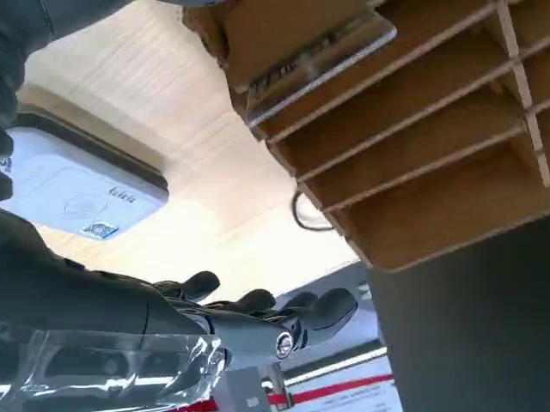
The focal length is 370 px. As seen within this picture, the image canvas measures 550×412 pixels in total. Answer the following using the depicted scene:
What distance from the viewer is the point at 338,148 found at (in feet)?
0.58

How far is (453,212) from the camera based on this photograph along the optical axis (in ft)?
0.70

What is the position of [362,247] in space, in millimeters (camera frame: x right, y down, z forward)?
(53, 25, 228)

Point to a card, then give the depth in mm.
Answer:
(320, 58), 128 mm

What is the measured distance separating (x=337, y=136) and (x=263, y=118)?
6.8cm

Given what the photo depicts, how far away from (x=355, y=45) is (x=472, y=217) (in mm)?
136

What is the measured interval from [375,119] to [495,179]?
0.09 metres

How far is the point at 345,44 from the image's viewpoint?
0.12 m

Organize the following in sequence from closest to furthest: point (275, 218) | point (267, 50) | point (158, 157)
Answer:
point (267, 50)
point (158, 157)
point (275, 218)

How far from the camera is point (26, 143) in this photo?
8.68 inches

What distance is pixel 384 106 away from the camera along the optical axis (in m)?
0.17

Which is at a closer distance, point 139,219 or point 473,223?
point 473,223

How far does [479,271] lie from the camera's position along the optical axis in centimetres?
25.5

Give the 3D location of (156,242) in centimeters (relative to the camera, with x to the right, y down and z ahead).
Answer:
(-13.4, 4.1, 41.6)

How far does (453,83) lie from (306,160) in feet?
0.23

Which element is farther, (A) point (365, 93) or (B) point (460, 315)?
(B) point (460, 315)

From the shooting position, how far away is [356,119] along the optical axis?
0.18 m

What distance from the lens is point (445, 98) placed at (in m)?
0.16
